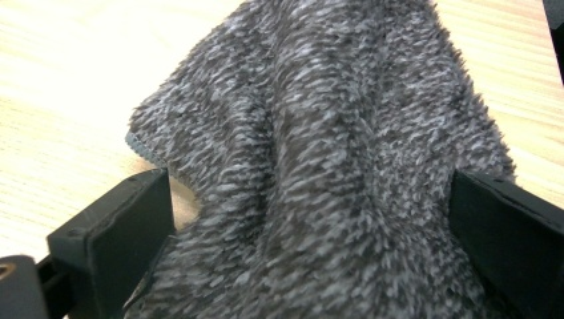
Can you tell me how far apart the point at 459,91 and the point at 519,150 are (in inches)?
2.62

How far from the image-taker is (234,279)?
0.060 metres

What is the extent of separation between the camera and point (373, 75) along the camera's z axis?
0.078m

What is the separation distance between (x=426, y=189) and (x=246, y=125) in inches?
2.12

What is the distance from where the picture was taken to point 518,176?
4.72 inches

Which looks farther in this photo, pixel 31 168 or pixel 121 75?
pixel 121 75

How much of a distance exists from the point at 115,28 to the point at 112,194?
11.7 centimetres

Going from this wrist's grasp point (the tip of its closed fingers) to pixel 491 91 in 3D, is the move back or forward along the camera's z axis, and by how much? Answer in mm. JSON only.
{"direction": "forward", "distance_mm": 31}

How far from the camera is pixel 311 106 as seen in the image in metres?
0.062

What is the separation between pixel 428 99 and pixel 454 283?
50mm

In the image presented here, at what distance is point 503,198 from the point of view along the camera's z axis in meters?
0.066

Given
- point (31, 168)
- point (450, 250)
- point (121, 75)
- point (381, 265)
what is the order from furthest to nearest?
point (121, 75) → point (31, 168) → point (450, 250) → point (381, 265)

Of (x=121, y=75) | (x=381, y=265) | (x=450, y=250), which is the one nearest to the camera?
(x=381, y=265)

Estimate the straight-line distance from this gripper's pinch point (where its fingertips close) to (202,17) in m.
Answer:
0.105

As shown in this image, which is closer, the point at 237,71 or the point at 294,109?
the point at 294,109

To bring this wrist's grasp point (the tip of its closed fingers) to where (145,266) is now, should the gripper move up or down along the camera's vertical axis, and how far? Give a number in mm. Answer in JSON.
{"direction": "down", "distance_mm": 19}

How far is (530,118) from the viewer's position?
13.6 centimetres

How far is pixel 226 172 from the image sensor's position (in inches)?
2.79

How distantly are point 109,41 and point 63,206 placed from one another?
0.277 ft

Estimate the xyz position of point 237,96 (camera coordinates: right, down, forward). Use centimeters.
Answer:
(-1.2, -1.8, 8.2)

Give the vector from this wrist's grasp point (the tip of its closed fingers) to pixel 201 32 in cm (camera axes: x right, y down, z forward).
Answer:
(-5.0, -7.1, 3.5)

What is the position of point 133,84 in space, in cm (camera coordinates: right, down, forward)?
(-6.6, -3.3, 12.8)

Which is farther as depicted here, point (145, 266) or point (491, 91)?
point (491, 91)

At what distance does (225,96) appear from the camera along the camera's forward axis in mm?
83

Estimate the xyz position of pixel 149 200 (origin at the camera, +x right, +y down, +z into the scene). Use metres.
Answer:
(-0.032, 0.010, 0.071)

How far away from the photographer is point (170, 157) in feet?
0.275

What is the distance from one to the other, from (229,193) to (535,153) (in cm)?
13.8
